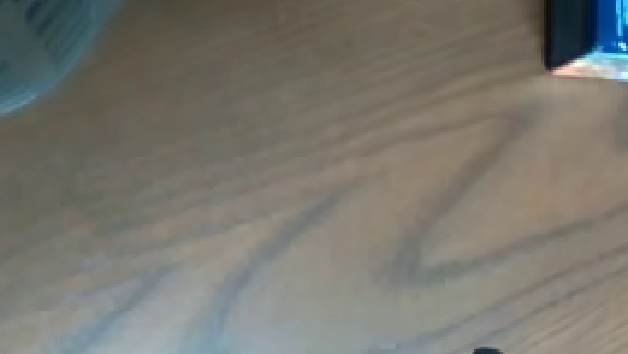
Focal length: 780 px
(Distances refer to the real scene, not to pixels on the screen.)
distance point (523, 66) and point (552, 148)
1.7 inches

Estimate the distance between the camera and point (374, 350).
14.2 inches

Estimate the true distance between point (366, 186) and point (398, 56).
2.5 inches

